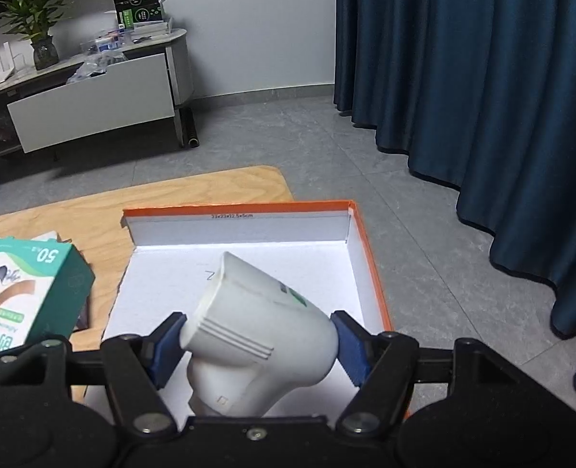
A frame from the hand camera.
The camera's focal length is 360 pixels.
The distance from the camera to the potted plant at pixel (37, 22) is 91.2 centimetres.
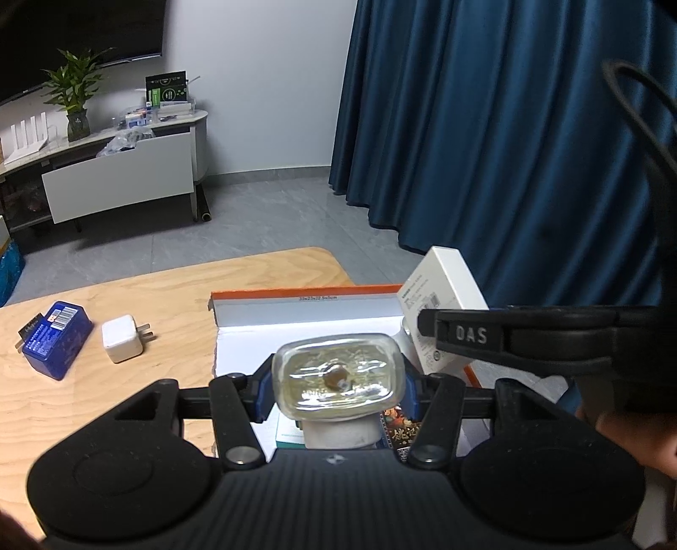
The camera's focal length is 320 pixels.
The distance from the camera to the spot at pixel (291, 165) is 164.0 centimetres.
